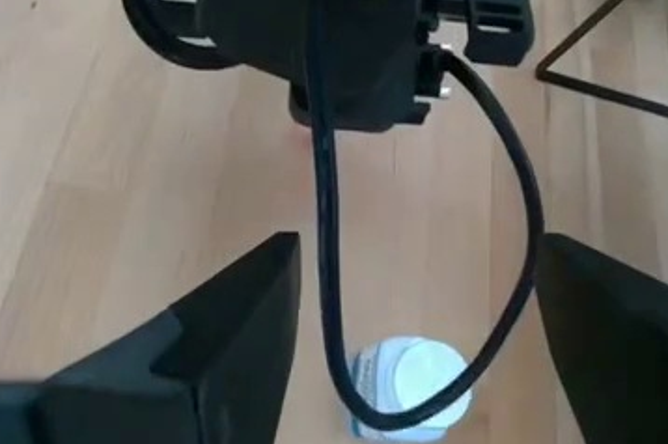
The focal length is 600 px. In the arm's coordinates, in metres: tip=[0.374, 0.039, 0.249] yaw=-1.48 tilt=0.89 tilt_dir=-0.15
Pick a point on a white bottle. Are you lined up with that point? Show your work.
White bottle: at (403, 388)
Where the gripper would land if lowered straight down: (241, 408)
Error right in the image ≈ 0.062 m
Error up in the image ≈ 0.002 m
Image right, in the arm's axes = (cos(yaw), sin(yaw)) = (cos(-1.48), sin(-1.48)) = (0.091, -0.996)
Image up, in the arm's axes = (-sin(yaw), cos(yaw)) = (0.996, 0.091)
Move = error right · image right + error up · image up = 0.062 · (0.091, -0.996) + 0.002 · (0.996, 0.091) = (0.008, -0.062) m
Target = tip + move = (0.374, 0.039) + (0.008, -0.062) = (0.382, -0.023) m
Length of the move = √(0.008² + (-0.062)²) = 0.063 m
Lined up (within 0.02 m)? 0.063 ≥ 0.02, so no
